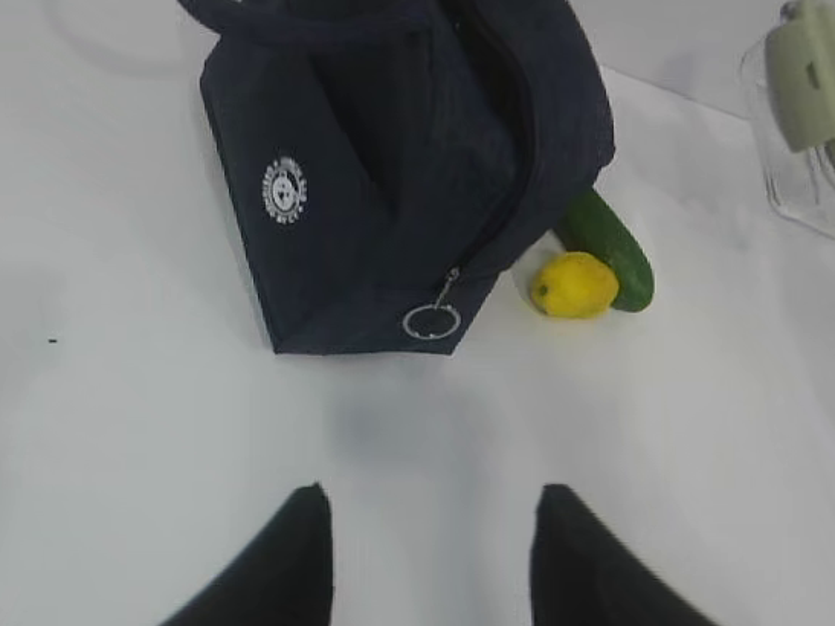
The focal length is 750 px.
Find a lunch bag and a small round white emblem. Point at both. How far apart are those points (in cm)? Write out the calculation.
Lunch bag: pixel (391, 170), depth ≈ 33.2 cm
Small round white emblem: pixel (286, 190), depth ≈ 39.7 cm
Gap in the image plane ≈ 5.8 cm
Depth gap = 39.7 - 33.2 = 6.5 cm
Distance = √(gap in the image plane² + depth gap²) = √(5.8² + 6.5²) = 8.7 cm
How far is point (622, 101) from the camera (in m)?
0.708
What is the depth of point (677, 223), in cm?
64.6
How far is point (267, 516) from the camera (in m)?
0.370
